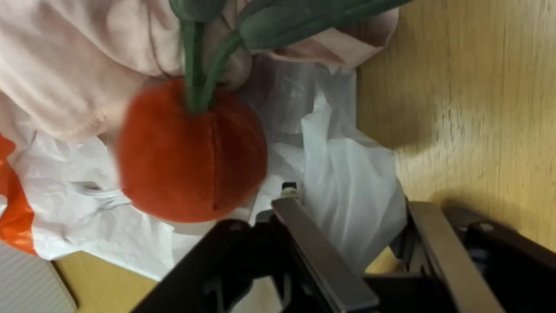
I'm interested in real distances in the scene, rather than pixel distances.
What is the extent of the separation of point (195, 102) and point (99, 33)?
5.0 centimetres

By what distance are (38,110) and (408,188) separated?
8.42 inches

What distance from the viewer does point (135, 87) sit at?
6.80 inches

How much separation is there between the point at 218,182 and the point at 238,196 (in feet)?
0.057

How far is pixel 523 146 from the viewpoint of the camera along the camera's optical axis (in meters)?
0.184

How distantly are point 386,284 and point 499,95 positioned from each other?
150 mm

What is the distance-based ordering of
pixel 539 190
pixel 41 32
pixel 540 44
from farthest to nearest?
pixel 539 190 > pixel 540 44 > pixel 41 32

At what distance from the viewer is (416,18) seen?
17.5 cm

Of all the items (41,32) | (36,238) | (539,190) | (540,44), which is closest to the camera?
(41,32)

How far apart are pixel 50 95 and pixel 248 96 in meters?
0.104

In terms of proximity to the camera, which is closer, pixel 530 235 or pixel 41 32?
pixel 41 32

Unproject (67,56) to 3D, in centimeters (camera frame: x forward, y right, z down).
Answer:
(14.6, -9.7, -4.7)

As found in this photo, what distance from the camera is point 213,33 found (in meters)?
0.151

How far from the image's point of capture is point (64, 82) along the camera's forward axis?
0.154 metres

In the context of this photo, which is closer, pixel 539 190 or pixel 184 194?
pixel 184 194

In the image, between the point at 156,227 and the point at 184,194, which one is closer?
the point at 184,194

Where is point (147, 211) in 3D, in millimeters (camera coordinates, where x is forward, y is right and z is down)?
(166, -69, 28)

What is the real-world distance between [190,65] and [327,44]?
6.9 cm

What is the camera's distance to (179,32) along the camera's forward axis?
0.154 meters

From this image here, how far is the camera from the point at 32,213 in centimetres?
20.9

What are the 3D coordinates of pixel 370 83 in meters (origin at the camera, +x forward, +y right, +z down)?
(0.191, 0.055, -0.045)

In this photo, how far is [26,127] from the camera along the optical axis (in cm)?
18.6

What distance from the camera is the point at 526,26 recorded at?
165mm
